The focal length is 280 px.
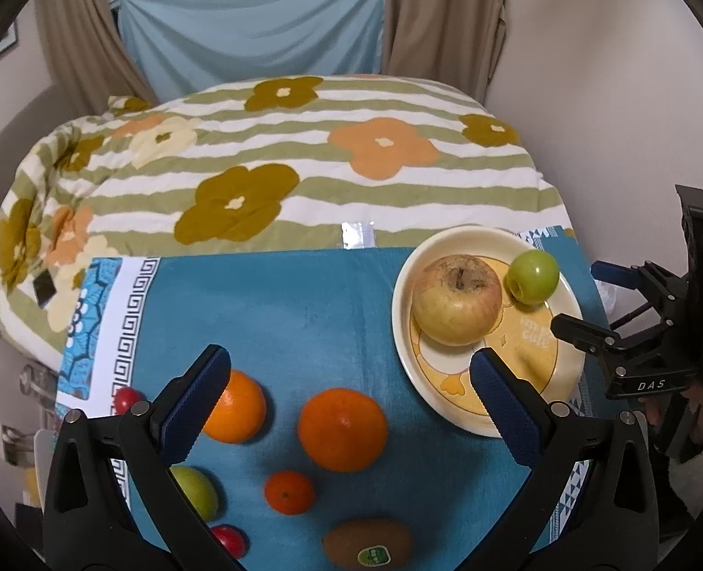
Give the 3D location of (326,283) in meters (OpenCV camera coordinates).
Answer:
(-0.024, -0.002, 0.269)

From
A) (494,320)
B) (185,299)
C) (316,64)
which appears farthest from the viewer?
(316,64)

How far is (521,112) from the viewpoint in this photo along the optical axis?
842 mm

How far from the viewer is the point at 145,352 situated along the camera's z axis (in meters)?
0.220

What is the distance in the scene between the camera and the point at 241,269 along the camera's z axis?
27.5cm

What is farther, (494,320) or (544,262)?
(544,262)

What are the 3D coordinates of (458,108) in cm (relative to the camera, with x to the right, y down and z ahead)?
(39.2, -63.2, 82.5)

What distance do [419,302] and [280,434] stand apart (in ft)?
0.493

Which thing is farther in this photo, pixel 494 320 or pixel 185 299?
pixel 185 299

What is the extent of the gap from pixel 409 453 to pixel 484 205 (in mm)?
558

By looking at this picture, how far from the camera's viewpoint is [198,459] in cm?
17.9

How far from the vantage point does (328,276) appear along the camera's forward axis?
27.4 centimetres

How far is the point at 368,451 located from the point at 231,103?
1.085 metres

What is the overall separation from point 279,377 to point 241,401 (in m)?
0.053

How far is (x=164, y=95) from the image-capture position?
995 mm

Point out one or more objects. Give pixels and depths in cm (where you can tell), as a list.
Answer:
- green fruit (195, 491)
- striped flowered quilt (306, 170): 61.1 cm
- sticker (375, 556)
- small tangerine (290, 491): 15.3 cm

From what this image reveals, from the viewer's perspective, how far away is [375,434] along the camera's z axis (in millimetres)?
163

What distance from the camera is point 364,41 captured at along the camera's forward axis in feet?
3.212
